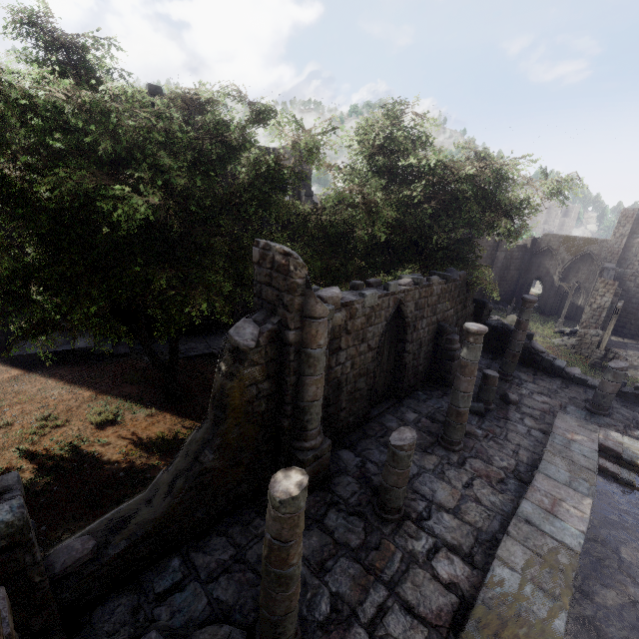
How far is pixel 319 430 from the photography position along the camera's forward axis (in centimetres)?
777

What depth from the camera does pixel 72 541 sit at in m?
5.30

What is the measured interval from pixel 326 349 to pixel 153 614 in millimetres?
5600

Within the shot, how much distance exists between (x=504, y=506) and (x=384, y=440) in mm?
3421

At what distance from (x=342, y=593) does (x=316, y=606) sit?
1.82 ft

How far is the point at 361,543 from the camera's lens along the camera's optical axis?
22.6 ft

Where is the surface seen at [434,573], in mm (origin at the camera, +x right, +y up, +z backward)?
(2319, -5111, -6426)

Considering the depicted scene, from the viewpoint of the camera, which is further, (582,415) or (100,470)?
(582,415)

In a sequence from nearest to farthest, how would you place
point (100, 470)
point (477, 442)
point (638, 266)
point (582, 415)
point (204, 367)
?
point (100, 470), point (477, 442), point (582, 415), point (204, 367), point (638, 266)

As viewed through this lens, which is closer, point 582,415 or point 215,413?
point 215,413

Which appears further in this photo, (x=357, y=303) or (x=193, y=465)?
(x=357, y=303)

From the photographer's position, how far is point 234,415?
249 inches

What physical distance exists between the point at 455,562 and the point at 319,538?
9.39 ft

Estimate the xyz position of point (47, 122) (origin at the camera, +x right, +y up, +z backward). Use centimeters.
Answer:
(-510, 370, -599)

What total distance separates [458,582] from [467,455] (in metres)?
3.93

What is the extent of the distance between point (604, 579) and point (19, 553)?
34.8 ft

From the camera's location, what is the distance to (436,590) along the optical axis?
20.2 feet

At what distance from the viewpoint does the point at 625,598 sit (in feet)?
21.4

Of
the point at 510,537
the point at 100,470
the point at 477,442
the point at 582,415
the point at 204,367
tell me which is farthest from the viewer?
the point at 204,367

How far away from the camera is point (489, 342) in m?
17.6

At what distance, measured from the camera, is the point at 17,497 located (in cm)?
434

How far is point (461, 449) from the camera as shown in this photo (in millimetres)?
9828

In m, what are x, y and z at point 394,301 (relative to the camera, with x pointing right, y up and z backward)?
(2.38, 0.58, -10.08)
